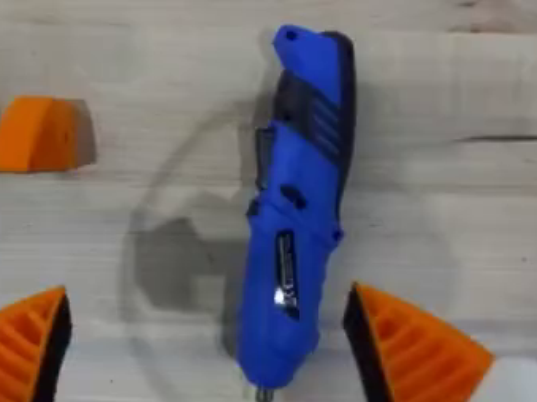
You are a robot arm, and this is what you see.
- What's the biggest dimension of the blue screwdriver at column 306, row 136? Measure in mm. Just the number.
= 197
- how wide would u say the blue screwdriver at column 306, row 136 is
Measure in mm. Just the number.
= 50
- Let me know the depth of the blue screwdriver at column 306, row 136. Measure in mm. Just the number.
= 311
